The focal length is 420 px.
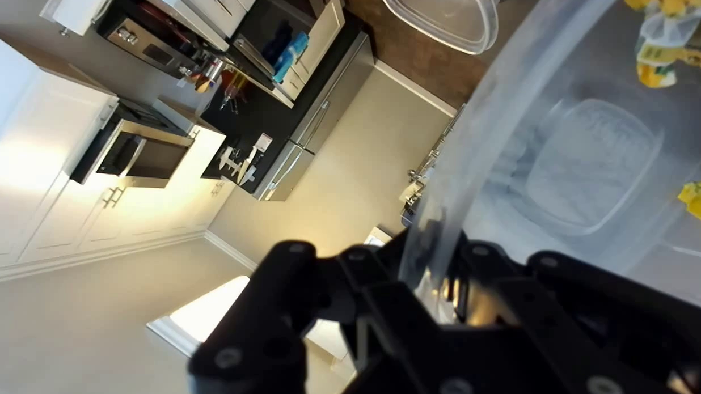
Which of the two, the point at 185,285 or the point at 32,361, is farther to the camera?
the point at 185,285

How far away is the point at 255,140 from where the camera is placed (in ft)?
10.124

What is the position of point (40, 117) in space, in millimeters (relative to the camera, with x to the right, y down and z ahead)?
(-1207, -309, 1641)

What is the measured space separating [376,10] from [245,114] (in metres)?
1.179

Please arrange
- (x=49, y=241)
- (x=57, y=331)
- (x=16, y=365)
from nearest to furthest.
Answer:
(x=16, y=365) → (x=57, y=331) → (x=49, y=241)

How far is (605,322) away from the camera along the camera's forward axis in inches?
4.19

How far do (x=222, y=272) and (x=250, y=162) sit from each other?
904mm

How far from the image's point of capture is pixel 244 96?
3.063 m

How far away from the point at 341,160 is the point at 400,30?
1237mm

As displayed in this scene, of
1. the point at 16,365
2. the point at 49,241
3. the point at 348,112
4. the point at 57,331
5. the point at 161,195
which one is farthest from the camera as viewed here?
the point at 348,112

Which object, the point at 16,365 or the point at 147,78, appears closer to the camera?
the point at 16,365

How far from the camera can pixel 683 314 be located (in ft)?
0.311

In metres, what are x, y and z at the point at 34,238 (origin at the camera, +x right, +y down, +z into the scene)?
(-1.478, 0.195, 1.972)

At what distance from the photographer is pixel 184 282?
2800 millimetres

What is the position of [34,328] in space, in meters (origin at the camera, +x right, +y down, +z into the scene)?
(-1.336, 0.557, 1.778)

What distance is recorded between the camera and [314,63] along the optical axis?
9.526 feet

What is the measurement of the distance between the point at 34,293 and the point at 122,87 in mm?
1127

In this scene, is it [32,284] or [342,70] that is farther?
[342,70]

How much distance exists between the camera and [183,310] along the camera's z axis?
2.406m

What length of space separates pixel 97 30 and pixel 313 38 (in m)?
1.210

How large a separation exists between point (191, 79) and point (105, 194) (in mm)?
919

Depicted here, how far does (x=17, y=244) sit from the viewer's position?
6.247ft

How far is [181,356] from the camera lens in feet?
7.029
